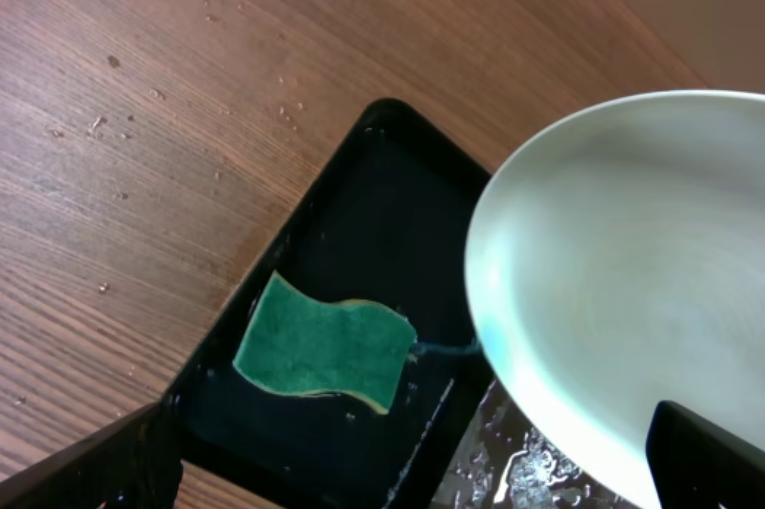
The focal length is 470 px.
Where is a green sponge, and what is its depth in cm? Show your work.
Pixel: (323, 345)
Edges: (247, 324), (400, 371)
Apparent span = √((400 − 247)² + (371 − 324)²) = 160 px
True span ≈ 11.3 cm
Depth = focal length × true span / apparent span = 470 × 11.3 / 160 = 33.2 cm
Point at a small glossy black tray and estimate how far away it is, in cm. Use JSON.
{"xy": [342, 189], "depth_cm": 35.5}
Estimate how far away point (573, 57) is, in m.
0.463
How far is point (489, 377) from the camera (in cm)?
38.0
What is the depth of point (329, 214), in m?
0.350
